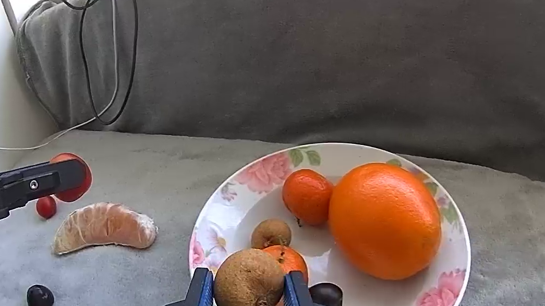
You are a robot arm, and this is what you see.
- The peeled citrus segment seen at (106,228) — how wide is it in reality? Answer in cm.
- 3.8 cm
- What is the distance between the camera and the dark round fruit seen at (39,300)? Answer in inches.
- 8.4 in
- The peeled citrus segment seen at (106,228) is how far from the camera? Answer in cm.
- 26.1 cm
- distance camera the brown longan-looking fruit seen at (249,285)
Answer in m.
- 0.111 m
